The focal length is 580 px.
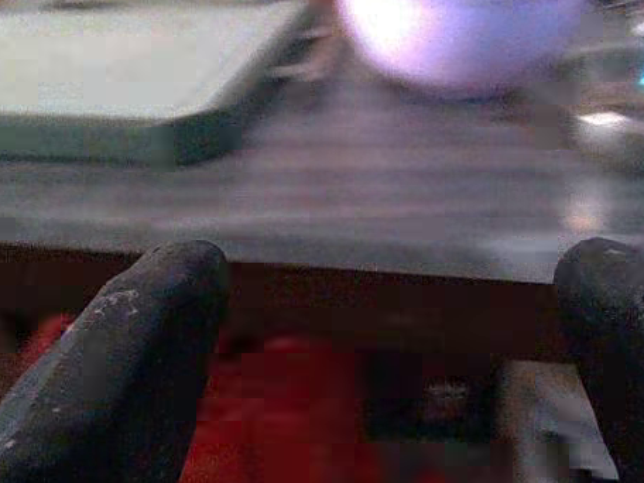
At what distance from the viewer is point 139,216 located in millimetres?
223

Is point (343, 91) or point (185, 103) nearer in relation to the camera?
point (185, 103)

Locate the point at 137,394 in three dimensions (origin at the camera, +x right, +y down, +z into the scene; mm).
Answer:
(-20, 17, 65)

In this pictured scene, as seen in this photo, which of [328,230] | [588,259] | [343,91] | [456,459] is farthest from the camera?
[456,459]

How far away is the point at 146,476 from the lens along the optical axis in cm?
6.8

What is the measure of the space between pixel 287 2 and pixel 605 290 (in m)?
0.380

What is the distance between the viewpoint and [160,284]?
0.078m

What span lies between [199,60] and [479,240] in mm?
187

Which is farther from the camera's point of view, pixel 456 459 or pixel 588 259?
pixel 456 459

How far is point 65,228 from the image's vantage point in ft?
0.728

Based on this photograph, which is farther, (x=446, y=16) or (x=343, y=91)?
(x=343, y=91)

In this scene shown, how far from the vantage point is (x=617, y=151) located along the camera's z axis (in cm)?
22.3

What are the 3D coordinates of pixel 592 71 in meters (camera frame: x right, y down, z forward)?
(0.127, -0.080, 0.261)

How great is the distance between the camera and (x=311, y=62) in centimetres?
33.0

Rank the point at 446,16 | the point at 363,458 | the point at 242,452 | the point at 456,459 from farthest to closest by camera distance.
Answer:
the point at 456,459 → the point at 363,458 → the point at 242,452 → the point at 446,16

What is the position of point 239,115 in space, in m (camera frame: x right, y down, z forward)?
(-0.038, -0.058, 0.268)

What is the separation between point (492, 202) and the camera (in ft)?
0.705

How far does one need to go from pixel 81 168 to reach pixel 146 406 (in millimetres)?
205

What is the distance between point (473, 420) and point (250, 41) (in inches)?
28.97

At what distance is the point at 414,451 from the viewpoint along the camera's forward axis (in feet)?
3.035

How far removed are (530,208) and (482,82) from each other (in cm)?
9.2

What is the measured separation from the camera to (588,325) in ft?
0.275

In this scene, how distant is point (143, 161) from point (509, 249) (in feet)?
0.496
